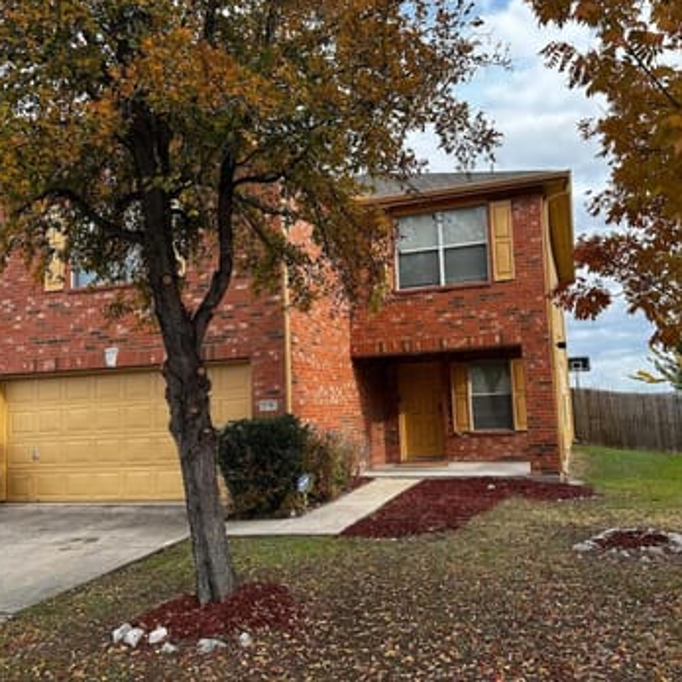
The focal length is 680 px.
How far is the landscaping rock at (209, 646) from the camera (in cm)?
462.5
